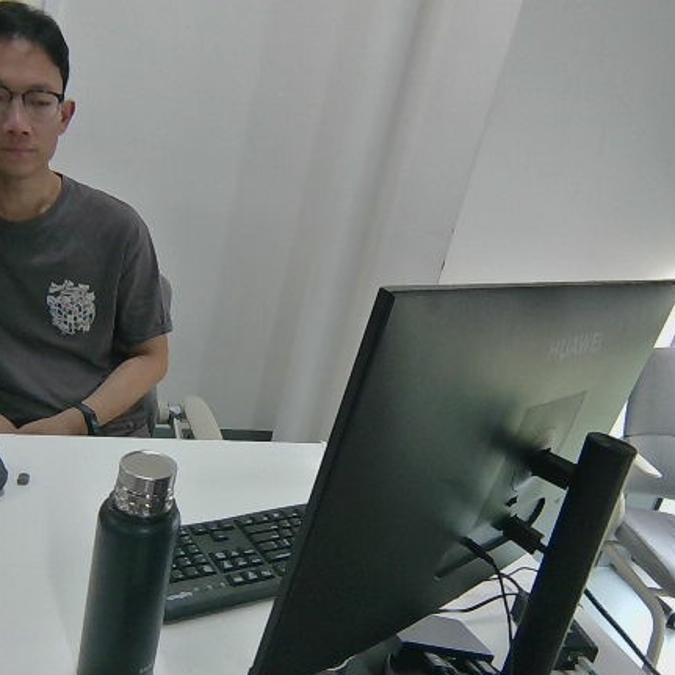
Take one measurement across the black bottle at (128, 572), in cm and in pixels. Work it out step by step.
Real size ≈ 6.4 cm
Edge pixels: (92, 566), (166, 580)
Size in pixels = √((166 - 92)² + (580 - 566)²) = 75 px
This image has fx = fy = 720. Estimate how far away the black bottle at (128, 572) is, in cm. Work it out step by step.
Distance from the camera = focal length × real size / size in pixels = 720 × 6.4 / 75 = 61.4 cm
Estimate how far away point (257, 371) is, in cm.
255.2
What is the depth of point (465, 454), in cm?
55.4
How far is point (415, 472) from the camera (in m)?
0.51
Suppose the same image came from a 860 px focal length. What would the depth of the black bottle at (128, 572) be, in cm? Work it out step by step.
Distance from the camera = focal length × real size / size in pixels = 860 × 6.4 / 75 = 73.4 cm
